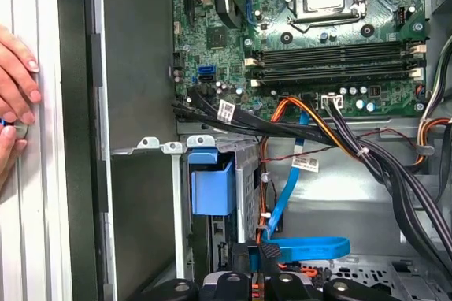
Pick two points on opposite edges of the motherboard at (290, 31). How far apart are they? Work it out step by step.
Physical size ≈ 24.6 cm
Edges: (174, 31), (426, 31)
Size in the image = 426 - 174 = 252 px
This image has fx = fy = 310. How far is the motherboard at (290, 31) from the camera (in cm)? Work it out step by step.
Distance = focal length · physical size / size in the image = 310 · 24.6 / 252 = 30.3 cm
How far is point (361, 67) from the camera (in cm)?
28.9
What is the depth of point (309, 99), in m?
0.287
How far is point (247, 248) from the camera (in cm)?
16.2
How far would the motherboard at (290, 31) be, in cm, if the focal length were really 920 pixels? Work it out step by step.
Distance = focal length · physical size / size in the image = 920 · 24.6 / 252 = 89.8 cm
